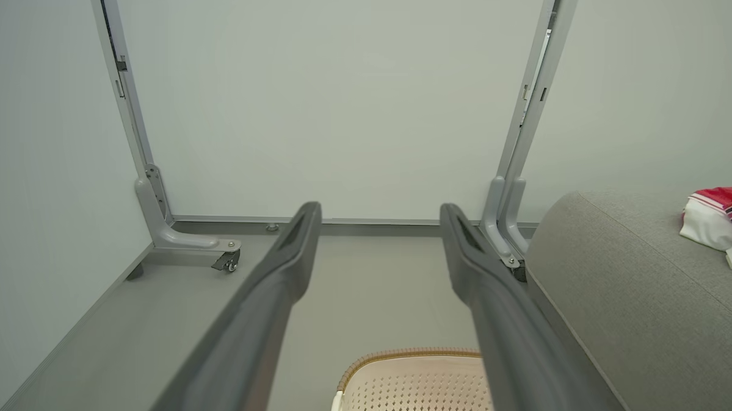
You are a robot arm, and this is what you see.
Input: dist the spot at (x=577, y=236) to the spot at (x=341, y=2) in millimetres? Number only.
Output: 681
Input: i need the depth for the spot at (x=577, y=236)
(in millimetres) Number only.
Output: 560
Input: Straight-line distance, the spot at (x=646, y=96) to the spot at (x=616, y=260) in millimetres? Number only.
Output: 615
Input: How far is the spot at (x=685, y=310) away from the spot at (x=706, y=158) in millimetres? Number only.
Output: 902
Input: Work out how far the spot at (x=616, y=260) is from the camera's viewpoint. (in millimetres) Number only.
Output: 477
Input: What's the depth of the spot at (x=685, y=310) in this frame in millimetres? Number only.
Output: 372
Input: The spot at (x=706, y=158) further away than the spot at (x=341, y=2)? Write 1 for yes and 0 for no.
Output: 1
